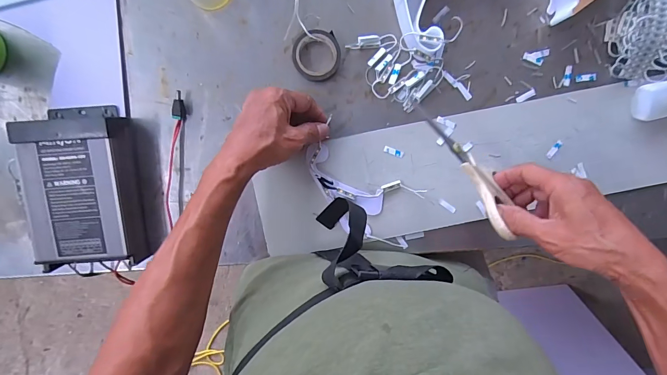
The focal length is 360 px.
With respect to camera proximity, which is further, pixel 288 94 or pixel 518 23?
pixel 518 23

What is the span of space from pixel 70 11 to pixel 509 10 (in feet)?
1.728

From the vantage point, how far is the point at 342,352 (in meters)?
0.243

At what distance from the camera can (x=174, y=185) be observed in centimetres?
45.0

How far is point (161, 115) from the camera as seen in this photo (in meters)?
0.439

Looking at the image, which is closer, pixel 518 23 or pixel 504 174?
pixel 504 174

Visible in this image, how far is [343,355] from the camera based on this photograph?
241 millimetres

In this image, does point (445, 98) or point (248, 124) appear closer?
point (248, 124)

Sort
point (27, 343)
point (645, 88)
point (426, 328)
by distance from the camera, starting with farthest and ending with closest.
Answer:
point (27, 343)
point (645, 88)
point (426, 328)

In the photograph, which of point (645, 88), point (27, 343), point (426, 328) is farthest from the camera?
point (27, 343)

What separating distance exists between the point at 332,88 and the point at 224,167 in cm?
18.1

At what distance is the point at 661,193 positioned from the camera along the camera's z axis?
0.477 meters

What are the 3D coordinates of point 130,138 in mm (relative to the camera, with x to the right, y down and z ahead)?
(-247, -59, 432)

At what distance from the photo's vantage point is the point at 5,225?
457 millimetres

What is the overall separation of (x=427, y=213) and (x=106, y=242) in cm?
38.5

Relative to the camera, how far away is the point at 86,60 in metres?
0.426

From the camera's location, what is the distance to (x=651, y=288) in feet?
0.913

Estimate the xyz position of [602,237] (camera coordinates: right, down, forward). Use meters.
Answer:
(0.224, 0.042, 0.296)

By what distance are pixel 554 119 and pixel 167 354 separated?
502 millimetres

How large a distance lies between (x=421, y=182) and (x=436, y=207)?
39 millimetres

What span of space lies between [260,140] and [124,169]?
189 mm

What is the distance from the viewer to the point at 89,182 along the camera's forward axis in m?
0.399

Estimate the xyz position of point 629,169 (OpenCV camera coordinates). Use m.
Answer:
(0.390, -0.024, 0.469)
